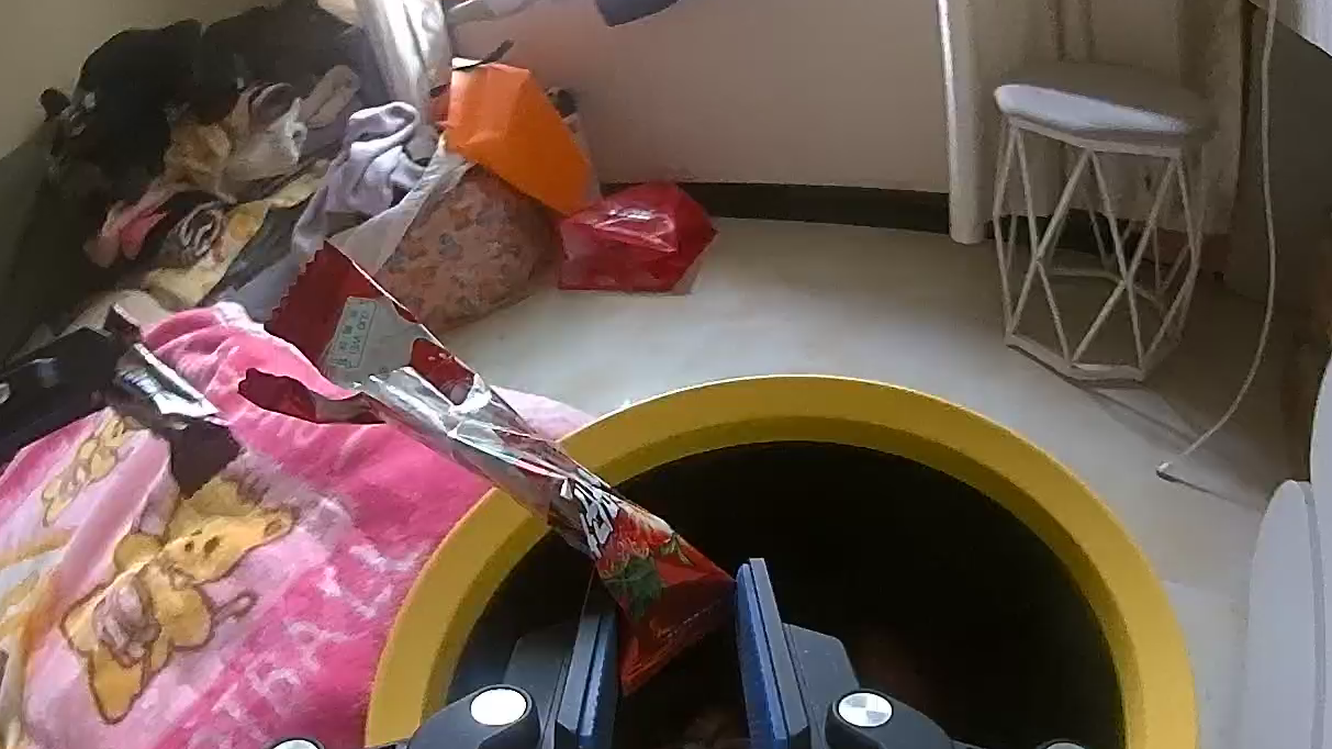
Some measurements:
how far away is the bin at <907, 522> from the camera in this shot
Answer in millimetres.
269 millimetres
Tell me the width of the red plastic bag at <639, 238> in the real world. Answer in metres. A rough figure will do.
0.37 metres
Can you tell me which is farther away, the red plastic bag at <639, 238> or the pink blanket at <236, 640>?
The red plastic bag
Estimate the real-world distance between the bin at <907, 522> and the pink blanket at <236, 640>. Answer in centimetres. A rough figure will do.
35 centimetres
